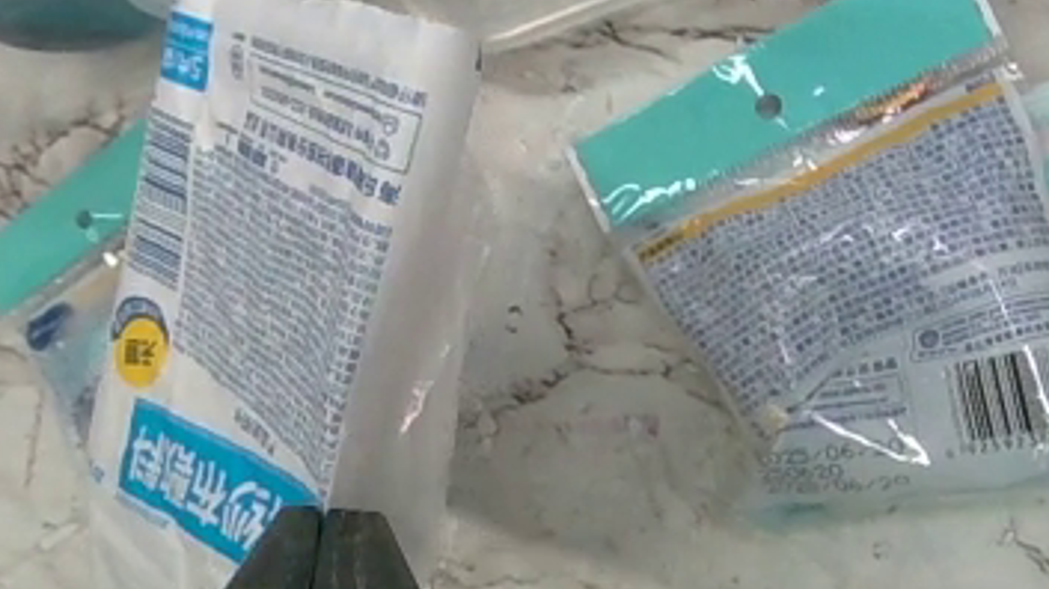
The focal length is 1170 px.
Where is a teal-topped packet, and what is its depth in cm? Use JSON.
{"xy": [833, 215], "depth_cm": 21.1}
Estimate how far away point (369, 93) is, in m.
0.137
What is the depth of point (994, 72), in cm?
20.6
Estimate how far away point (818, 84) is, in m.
0.217
